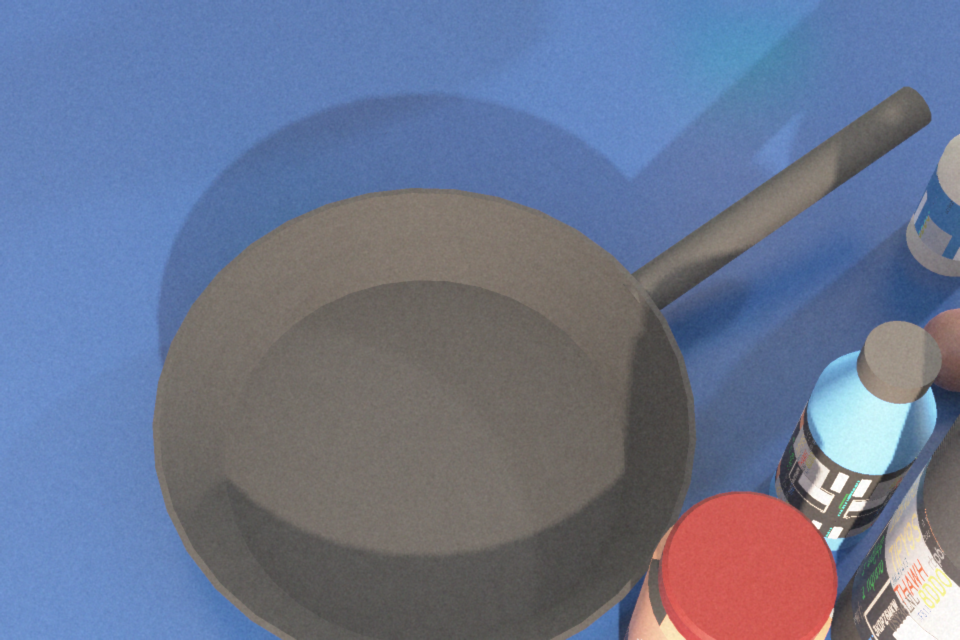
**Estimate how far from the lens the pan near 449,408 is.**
74.7 cm

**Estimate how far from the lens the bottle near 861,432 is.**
63.1 cm

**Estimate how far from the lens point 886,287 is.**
79.3 cm

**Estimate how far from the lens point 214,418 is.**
73.0 cm

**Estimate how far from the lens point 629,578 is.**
66.5 cm

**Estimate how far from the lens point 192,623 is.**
69.4 cm

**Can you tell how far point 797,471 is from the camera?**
68.4 cm

